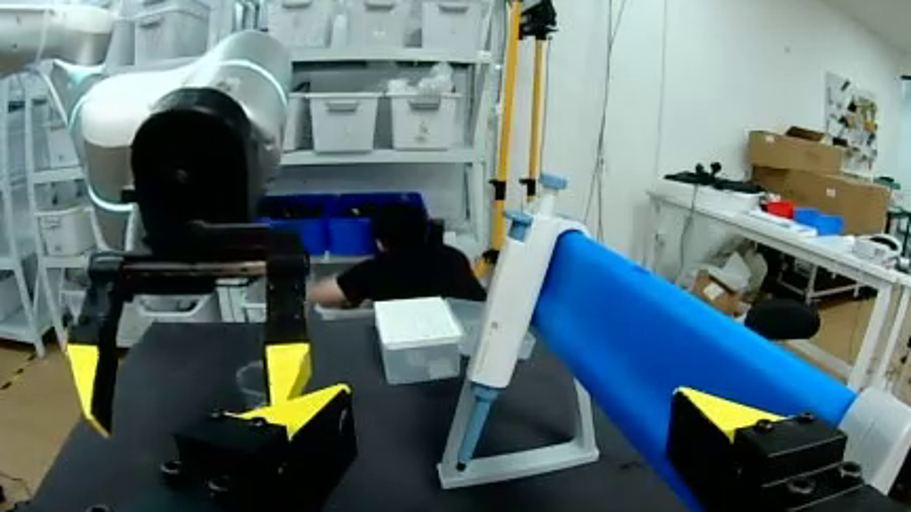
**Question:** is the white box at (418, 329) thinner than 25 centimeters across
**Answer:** Yes.

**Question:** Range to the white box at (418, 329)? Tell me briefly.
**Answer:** Measured from the camera, the white box at (418, 329) is 56.7 centimeters away.

